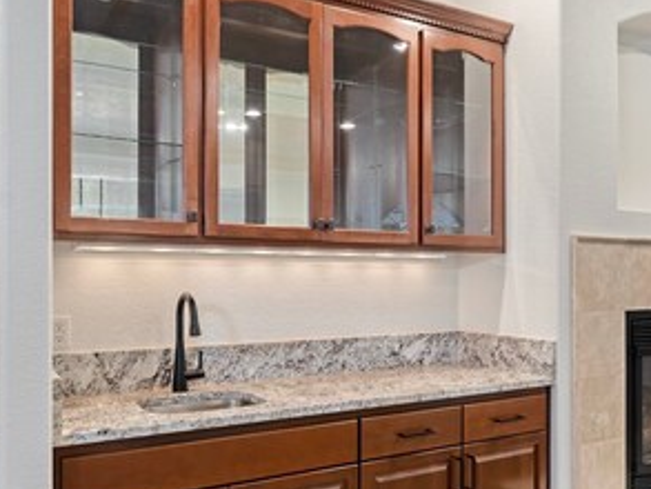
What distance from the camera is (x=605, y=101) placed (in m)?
3.07

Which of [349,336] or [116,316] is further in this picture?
[349,336]

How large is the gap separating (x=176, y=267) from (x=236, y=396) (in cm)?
58

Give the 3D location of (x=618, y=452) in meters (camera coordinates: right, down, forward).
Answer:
(1.33, 0.95, 2.99)

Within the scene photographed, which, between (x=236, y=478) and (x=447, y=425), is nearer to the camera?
(x=236, y=478)

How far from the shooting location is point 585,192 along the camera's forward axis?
2.99 m

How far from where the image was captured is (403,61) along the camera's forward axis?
115 inches

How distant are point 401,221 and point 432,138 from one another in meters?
0.40

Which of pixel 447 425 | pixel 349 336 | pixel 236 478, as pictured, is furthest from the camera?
pixel 349 336

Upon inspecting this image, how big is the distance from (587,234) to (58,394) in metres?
2.24

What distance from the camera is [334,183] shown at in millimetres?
2727

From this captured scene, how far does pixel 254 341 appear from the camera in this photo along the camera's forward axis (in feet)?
9.41

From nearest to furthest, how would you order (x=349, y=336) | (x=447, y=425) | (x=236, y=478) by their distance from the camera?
(x=236, y=478) < (x=447, y=425) < (x=349, y=336)

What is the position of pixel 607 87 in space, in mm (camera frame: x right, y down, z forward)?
(1281, -704, 3082)

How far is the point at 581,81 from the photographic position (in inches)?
118

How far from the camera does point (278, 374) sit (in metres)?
2.88

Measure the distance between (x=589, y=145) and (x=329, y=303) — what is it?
1356mm

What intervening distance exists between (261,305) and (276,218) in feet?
1.55

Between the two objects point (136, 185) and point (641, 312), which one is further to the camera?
point (641, 312)

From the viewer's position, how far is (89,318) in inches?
100

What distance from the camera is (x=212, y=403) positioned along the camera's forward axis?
2544 mm

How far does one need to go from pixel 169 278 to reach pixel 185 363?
13.7 inches

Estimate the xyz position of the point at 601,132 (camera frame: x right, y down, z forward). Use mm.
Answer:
(1242, -499, 3050)
